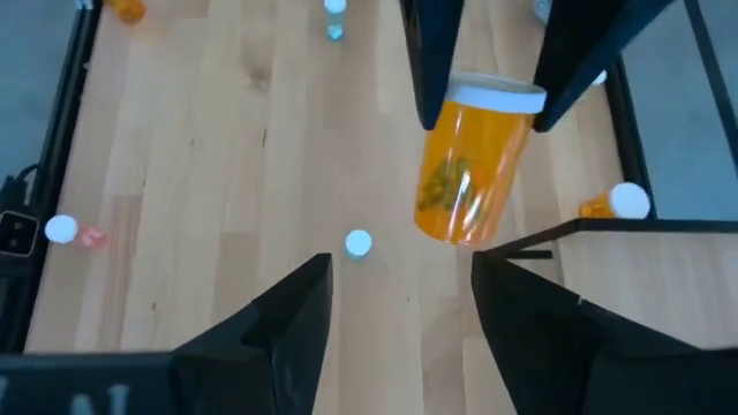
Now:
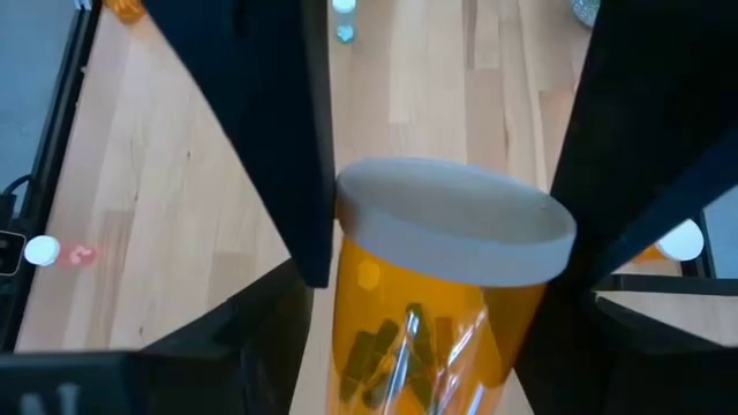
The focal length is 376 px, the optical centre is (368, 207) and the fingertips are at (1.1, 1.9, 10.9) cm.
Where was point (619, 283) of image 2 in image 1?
[579, 225]
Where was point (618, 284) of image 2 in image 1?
[578, 226]
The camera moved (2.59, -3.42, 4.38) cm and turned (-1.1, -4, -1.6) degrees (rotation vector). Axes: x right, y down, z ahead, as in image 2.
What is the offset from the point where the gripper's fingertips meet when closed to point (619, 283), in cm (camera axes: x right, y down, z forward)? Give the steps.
Match in image 1: (579, 225)
Lens distortion: small
Without the rotation = (579, 225) rotated by (1.1, 4, 1.6) degrees = (614, 225)
Parallax in y = 225 − 283 = -58 px
Pixels from centre = 225 − 207 = 18 px
Depth = (focal length × move down − pixels from centre × move ahead) / parallax = (376 × (-3.42) − 18 × 4.38) / (-58) = (-1285.92 − 78.84) / (-58) = -1364.76 / (-58) = 23.5 cm
Right of the camera ≈ 15.9 cm
Down from the camera ≈ 4.8 cm
Offset = (right, down, depth) − fingertips = (15.9, 4.8, 23.5) − (1.1, 1.9, 10.9) = (14.8, 2.9, 12.6) cm
Between the fingers? no
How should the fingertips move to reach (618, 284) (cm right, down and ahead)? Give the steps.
Match in image 1: (578, 226)
Lens distortion: small
Without the rotation = (578, 226) rotated by (1.1, 4, 1.6) degrees = (613, 226)
Parallax in y = 226 − 284 = -58 px
Pixels from centre = 226 − 207 = 19 px
Depth = (focal length × move down − pixels from centre × move ahead) / parallax = (376 × (-3.42) − 19 × 4.38) / (-58) = (-1285.92 − 83.22) / (-58) = -1369.14 / (-58) = 23.6 cm
Right of the camera ≈ 16.0 cm
Down from the camera ≈ 4.9 cm
Offset = (right, down, depth) − fingertips = (16.0, 4.9, 23.6) − (1.1, 1.9, 10.9) = (14.9, 3.0, 12.7) cm
Between the fingers? no
